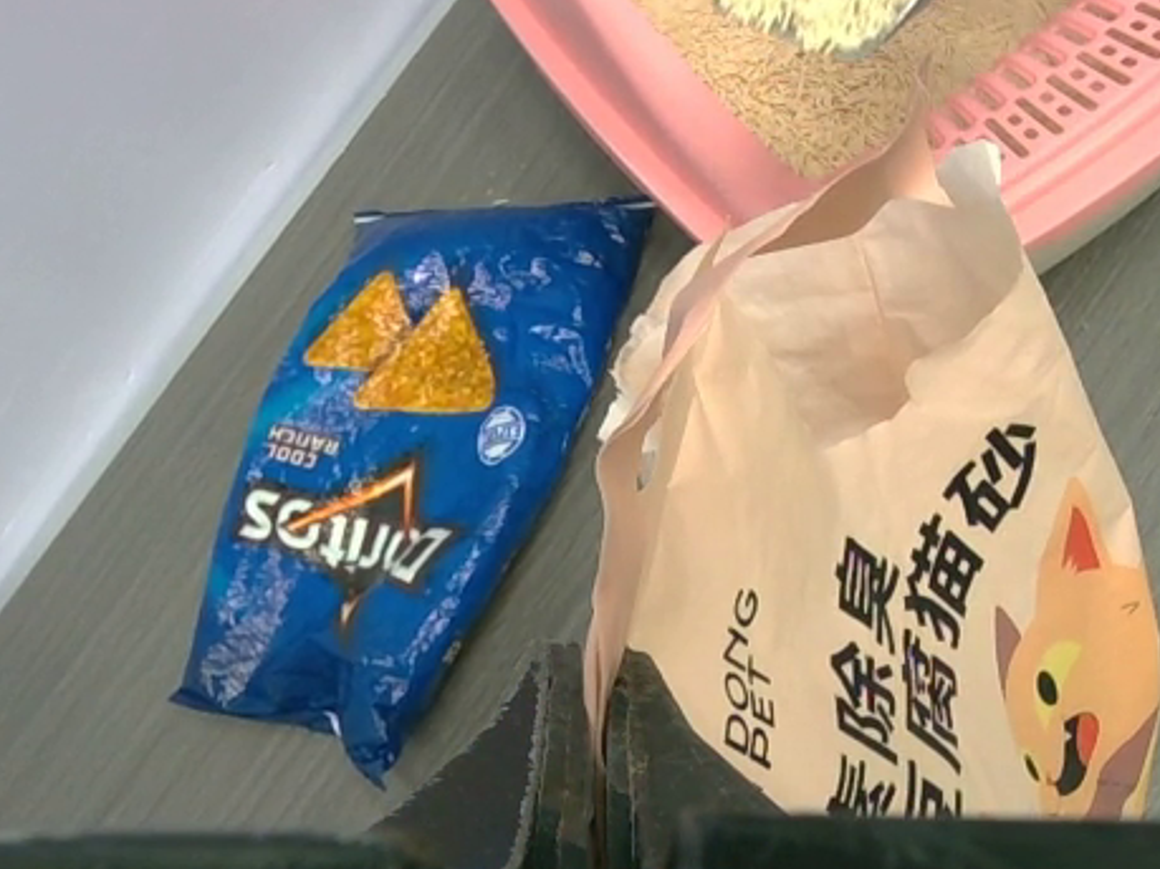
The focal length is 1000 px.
Input: what length is the bag located at (428, 392)
Report lengths in centimetres. Roughly is fine.
Output: 27 centimetres.
